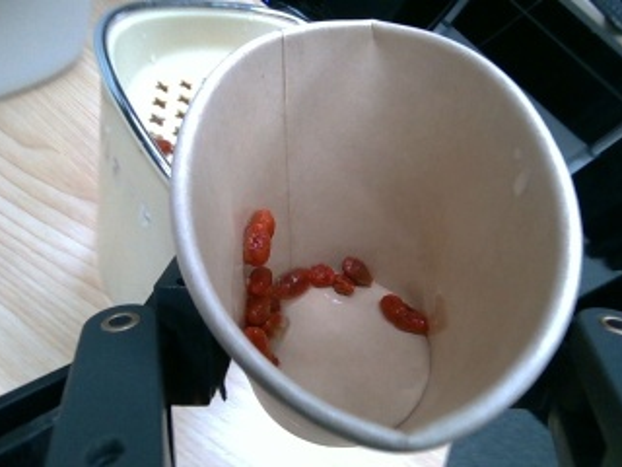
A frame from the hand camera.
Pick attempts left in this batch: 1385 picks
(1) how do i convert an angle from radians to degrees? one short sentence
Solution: Multiply the radians by 180 and divide by pi.
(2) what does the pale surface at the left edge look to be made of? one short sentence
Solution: It looks like light wood or a wood-grain laminate.
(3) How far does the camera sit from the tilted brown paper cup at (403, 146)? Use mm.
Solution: 113
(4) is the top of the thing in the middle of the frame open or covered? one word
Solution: Open
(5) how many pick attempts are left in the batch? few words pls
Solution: 1385 picks left
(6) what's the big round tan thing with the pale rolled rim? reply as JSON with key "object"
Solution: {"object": "paper cup"}
